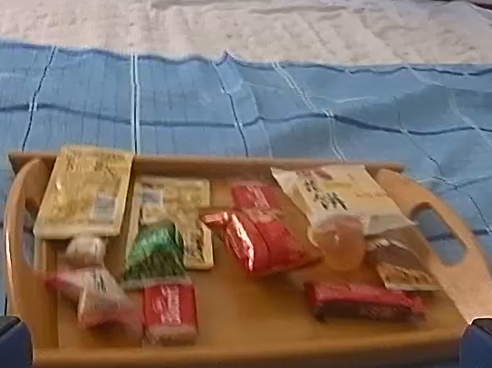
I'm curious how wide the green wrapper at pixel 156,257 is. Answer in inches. 1.6 inches
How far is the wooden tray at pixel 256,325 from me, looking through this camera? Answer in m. 0.452 meters
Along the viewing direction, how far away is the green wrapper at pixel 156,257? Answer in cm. 46.5 centimeters
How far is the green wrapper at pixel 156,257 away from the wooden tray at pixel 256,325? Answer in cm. 8.4 centimeters
